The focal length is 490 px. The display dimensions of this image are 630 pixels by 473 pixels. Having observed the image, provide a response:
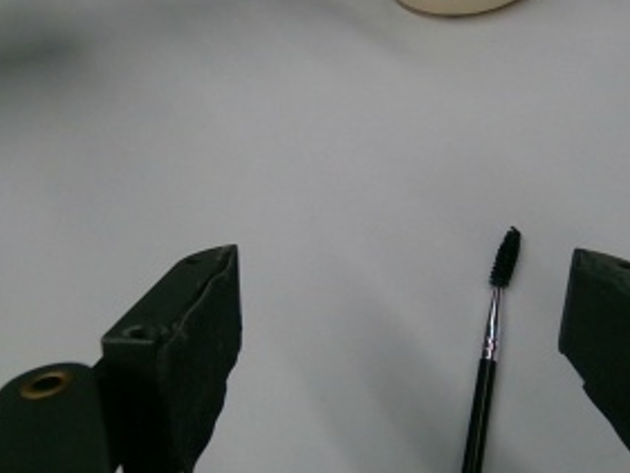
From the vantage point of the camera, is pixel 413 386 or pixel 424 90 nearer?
pixel 413 386

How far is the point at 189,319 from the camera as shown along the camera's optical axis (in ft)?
0.25

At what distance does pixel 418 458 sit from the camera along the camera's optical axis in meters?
0.15

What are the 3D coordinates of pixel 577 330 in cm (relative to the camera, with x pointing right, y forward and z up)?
(5.2, 9.1, -1.9)

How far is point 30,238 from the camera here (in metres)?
0.26

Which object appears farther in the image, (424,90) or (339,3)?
(339,3)

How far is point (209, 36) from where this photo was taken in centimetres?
32.6

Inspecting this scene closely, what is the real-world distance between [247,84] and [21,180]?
137mm

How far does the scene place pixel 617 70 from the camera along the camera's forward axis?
22.1 centimetres

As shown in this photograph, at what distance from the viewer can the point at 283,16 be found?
318 millimetres

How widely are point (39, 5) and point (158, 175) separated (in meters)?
0.27

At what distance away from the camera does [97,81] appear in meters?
0.33

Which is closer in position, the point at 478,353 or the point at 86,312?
the point at 478,353

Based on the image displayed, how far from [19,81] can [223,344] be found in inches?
13.52

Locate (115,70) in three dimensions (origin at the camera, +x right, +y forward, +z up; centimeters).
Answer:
(-12.9, 32.9, 10.8)

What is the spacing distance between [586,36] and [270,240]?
0.630 ft

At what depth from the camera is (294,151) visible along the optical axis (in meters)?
0.24
